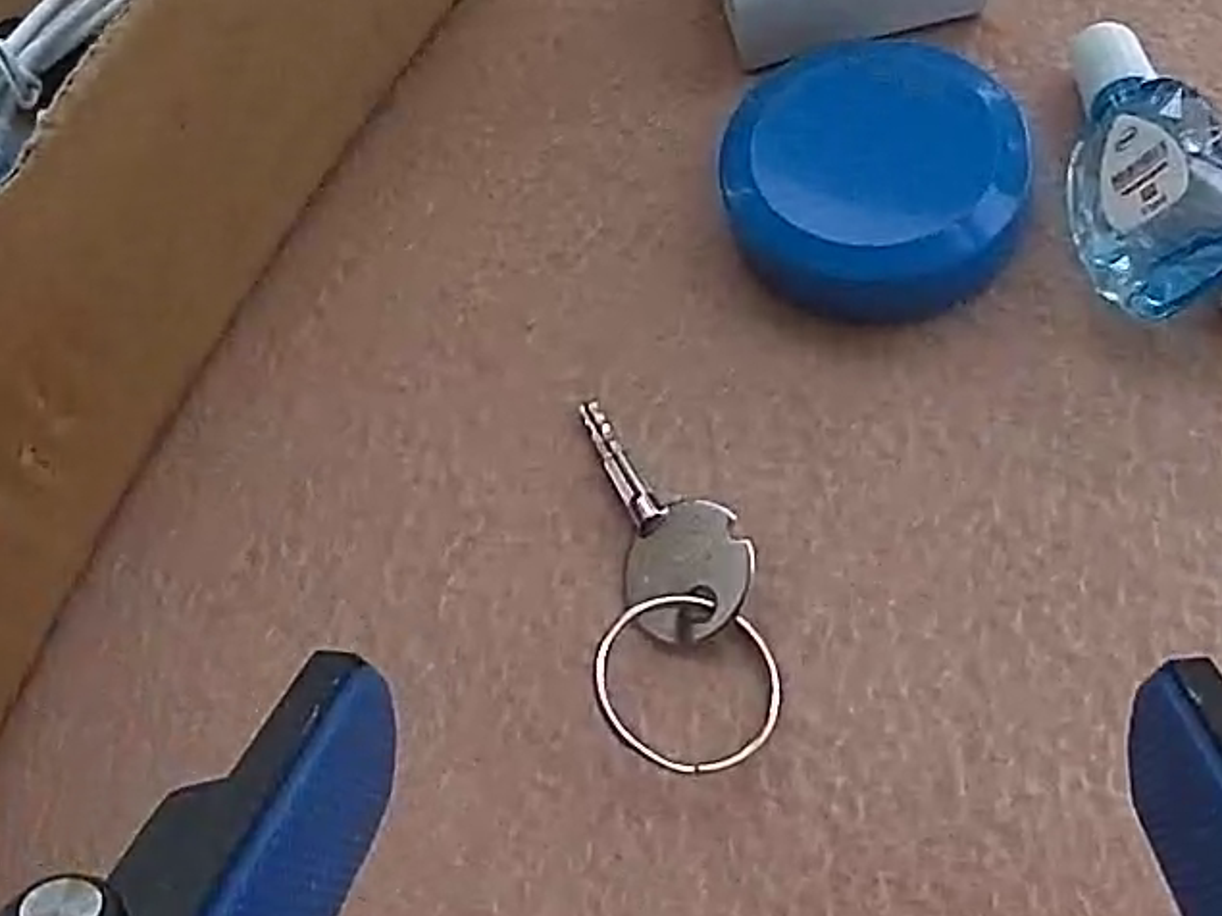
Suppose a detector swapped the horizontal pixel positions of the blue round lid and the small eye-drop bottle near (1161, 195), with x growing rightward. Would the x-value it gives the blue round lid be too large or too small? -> Too large.
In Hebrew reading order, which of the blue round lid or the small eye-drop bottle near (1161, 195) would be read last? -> The blue round lid.
